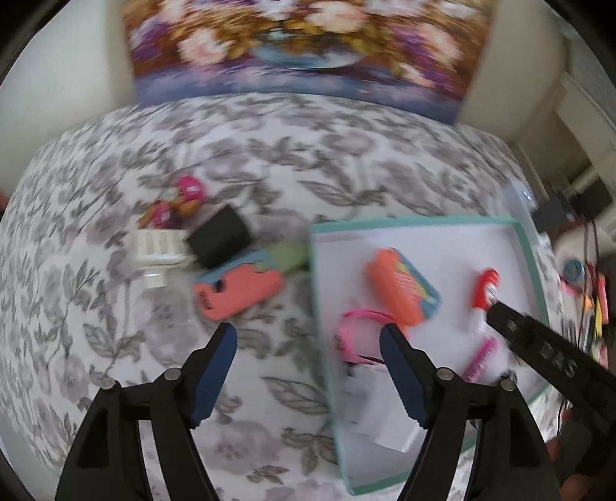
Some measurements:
- Give the depth of the surface at (325, 90) relative to the camera.
- approx. 13 inches
- the depth at the surface at (444, 340)?
- approx. 8 inches
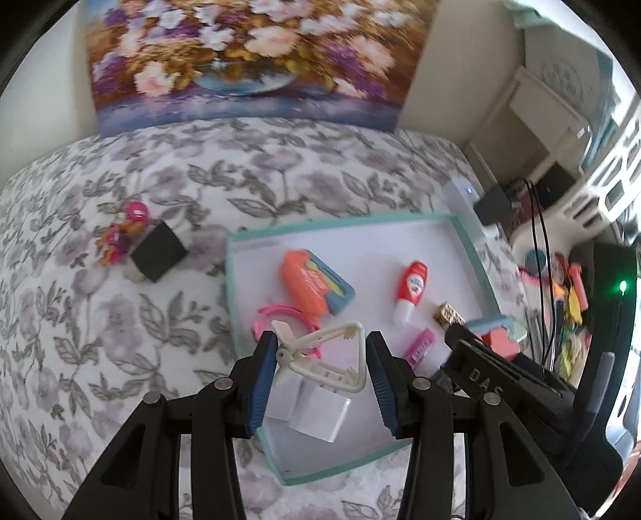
- Give the depth of the surface at (141, 156) relative to the camera.
- approx. 11 inches
- the depth at the surface at (150, 201)?
- approx. 10 inches
